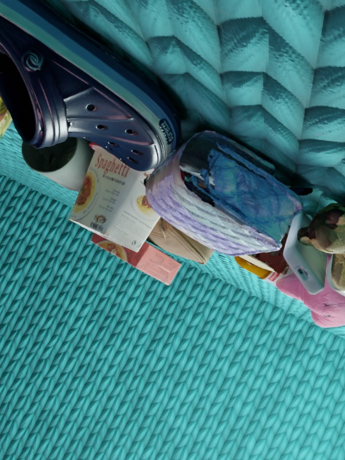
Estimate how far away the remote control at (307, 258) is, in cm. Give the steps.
Opposite edges: (291, 222), (322, 290)
Real size across the line of sight ≈ 8.0 cm
Size in the image = √((322 − 291)² + (290 − 222)²) = 75 px
Focal length ≈ 590 px
Distance = focal length × real size ÷ size in the image = 590 × 8.0 ÷ 75 = 62.9 cm
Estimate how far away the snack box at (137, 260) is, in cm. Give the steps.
Opposite edges: (93, 233), (173, 280)
Real size across the line of sight ≈ 15.0 cm
Size in the image = √((173 − 93)² + (280 − 233)²) = 93 px
Distance = focal length × real size ÷ size in the image = 590 × 15.0 ÷ 93 = 95.2 cm
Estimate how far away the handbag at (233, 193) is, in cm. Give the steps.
Opposite edges: (157, 166), (282, 246)
Real size across the line of sight ≈ 15.5 cm
Size in the image = √((282 − 157)² + (246 − 166)²) = 148 px
Distance = focal length × real size ÷ size in the image = 590 × 15.5 ÷ 148 = 61.8 cm
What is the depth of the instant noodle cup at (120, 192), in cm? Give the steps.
Opposite edges: (83, 181), (159, 219)
Real size across the line of sight ≈ 11.2 cm
Size in the image = √((159 − 83)² + (219 − 181)²) = 85 px
Distance = focal length × real size ÷ size in the image = 590 × 11.2 ÷ 85 = 77.7 cm
